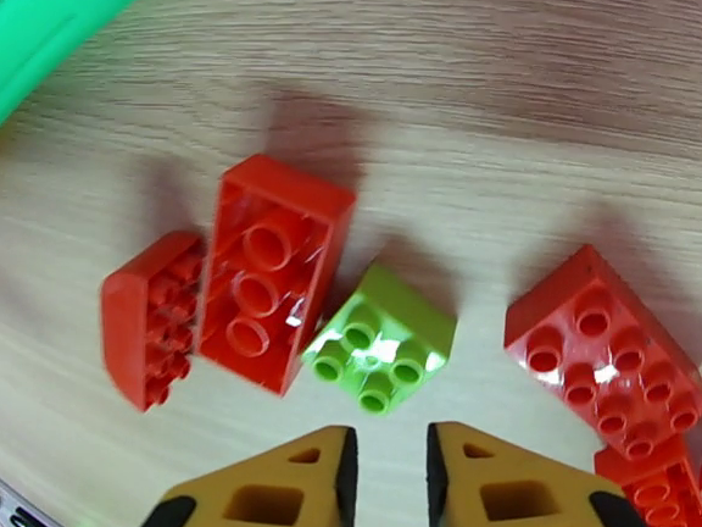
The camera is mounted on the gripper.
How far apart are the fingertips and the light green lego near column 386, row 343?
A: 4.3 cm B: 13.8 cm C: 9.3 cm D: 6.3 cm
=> A
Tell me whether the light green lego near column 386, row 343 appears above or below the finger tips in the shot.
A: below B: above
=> B
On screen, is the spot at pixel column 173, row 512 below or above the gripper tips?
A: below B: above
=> A
